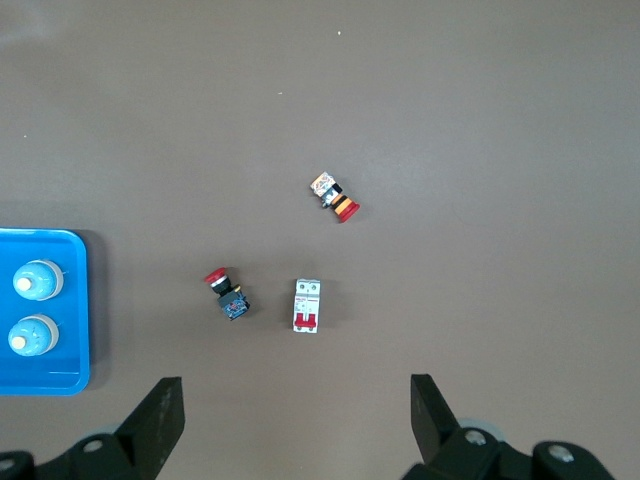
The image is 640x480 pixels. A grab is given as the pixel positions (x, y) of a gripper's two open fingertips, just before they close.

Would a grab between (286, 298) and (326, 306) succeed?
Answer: Yes

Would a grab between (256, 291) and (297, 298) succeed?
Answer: No

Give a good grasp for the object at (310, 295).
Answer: [[288, 304], [324, 305]]

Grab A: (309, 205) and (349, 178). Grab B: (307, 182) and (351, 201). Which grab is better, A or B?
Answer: A

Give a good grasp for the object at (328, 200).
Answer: [[321, 210], [346, 184]]

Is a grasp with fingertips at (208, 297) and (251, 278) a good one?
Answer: Yes

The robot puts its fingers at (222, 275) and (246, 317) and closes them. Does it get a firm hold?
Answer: No

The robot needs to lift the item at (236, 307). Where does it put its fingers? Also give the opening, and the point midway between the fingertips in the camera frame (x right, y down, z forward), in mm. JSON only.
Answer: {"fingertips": [[214, 299], [246, 282]], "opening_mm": 59, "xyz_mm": [-145, 78, 614]}

